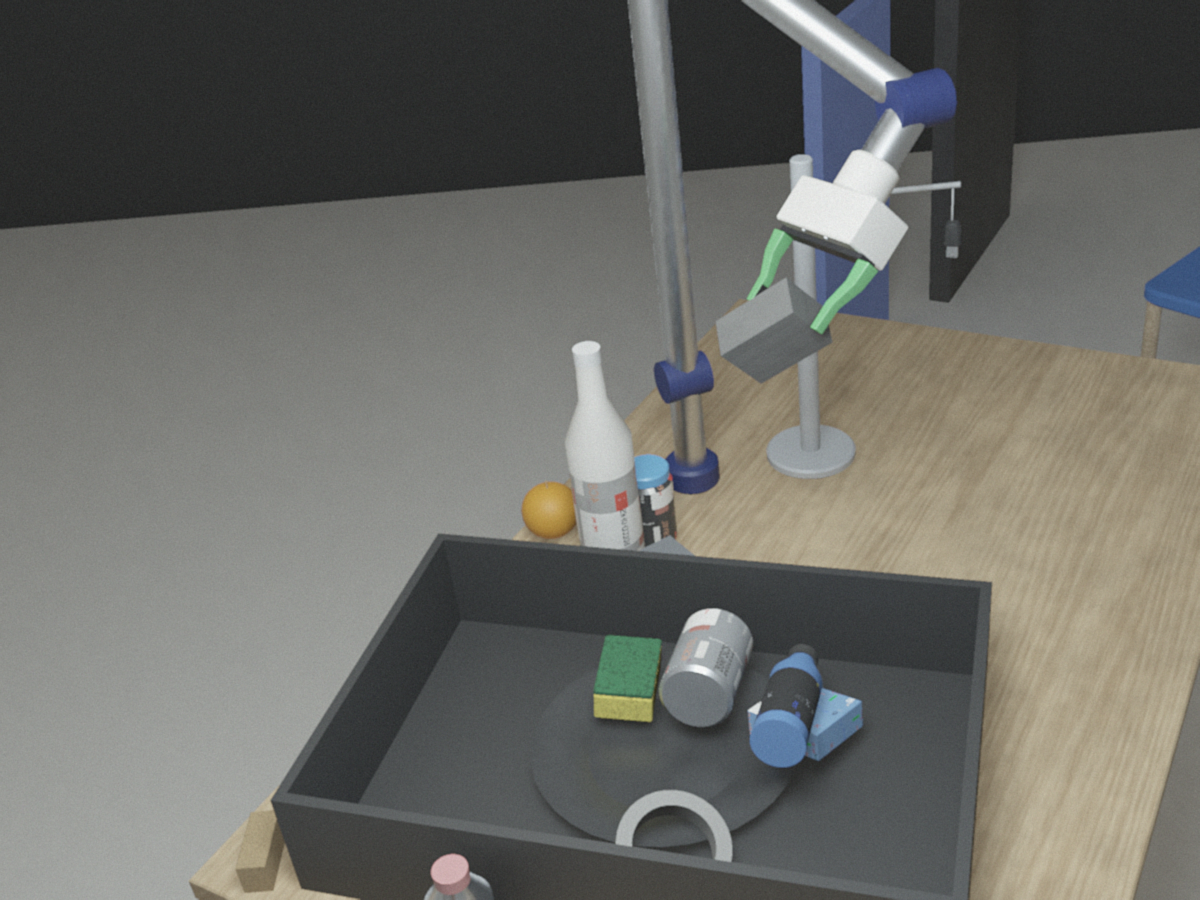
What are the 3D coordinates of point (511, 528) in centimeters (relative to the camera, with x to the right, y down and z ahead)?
(-18.9, 16.7, 287.1)

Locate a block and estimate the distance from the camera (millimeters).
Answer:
[771, 331], 1296 millimeters

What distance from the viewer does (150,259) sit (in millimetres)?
4345

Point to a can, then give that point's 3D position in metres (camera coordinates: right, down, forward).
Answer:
(706, 668), at (0.103, 0.211, 1.303)

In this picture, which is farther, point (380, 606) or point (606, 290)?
point (606, 290)

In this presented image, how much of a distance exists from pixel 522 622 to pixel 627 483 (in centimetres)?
20.0

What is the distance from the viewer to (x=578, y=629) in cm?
152.2

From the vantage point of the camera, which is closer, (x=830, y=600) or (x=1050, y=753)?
(x=1050, y=753)

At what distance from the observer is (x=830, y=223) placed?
1294mm

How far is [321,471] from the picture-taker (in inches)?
123.94

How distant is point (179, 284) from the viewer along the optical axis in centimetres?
415.1

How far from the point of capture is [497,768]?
1.363 metres

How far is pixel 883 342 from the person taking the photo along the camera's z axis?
6.585 feet

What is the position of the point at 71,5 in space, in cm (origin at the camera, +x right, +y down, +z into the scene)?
(-167.8, -141.1, 427.9)

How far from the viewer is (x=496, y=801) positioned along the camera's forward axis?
1325 mm

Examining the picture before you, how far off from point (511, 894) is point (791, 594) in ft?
1.416

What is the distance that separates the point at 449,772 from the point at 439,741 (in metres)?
0.047

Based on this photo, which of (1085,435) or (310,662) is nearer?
(1085,435)

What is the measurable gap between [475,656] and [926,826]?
0.529 m
